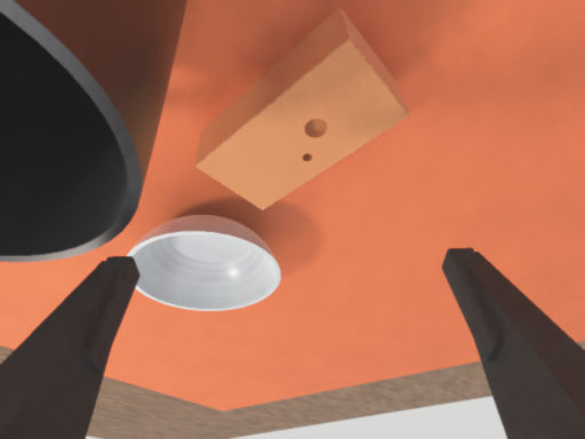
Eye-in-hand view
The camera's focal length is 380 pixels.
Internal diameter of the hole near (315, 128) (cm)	1.1
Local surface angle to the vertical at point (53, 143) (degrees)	2
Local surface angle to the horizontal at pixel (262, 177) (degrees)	0
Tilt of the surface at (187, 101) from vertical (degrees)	90
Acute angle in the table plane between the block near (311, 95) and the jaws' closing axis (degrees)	41
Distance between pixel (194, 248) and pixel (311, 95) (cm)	16.4
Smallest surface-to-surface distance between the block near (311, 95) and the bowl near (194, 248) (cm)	2.3
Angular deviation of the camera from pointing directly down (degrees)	51
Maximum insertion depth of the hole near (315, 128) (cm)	0.5
